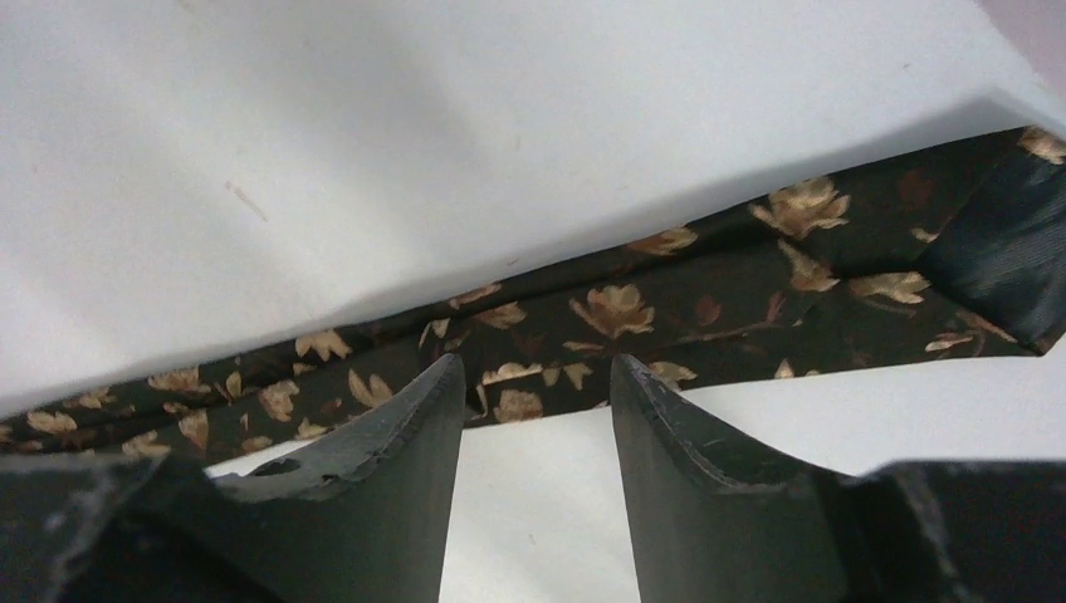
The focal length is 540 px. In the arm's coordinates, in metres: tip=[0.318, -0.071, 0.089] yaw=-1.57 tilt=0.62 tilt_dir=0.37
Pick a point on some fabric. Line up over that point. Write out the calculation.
Fabric: at (883, 266)
Spot straight below the gripper: (582, 293)
Offset right in the picture ≈ 0.106 m
Offset up in the picture ≈ 0.015 m
Picture right, in the arm's axes = (cos(yaw), sin(yaw)) = (cos(-1.57), sin(-1.57)) = (0.001, -1.000)
Picture up, in the arm's axes = (-sin(yaw), cos(yaw)) = (1.000, 0.001)
Move = offset right * picture right + offset up * picture up = 0.106 * (0.001, -1.000) + 0.015 * (1.000, 0.001) = (0.015, -0.106) m
Target = tip + move = (0.318, -0.071) + (0.015, -0.106) = (0.333, -0.177) m
Length of the move = sqrt(0.015^2 + (-0.106)^2) = 0.107 m
Lined up already (within 0.02 m)? 0.107 >= 0.02, so no
